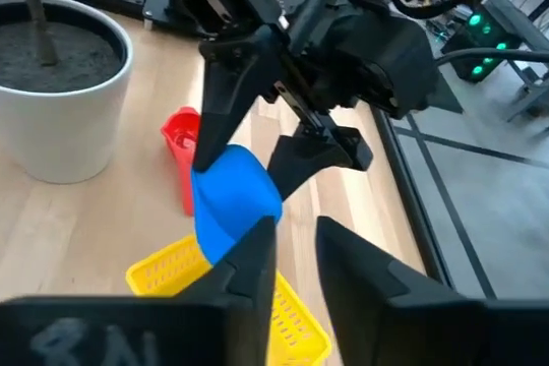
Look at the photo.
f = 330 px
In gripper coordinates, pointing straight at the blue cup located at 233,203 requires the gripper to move down.
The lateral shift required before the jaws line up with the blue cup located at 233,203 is 1 inch to the left.
